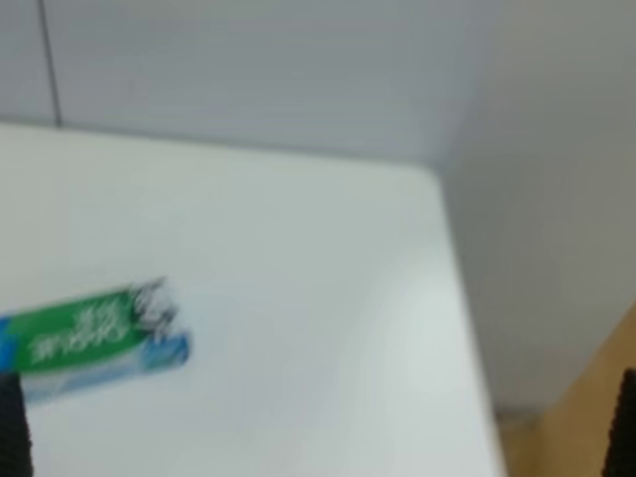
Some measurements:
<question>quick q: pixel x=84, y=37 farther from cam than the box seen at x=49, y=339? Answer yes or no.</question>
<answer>yes</answer>
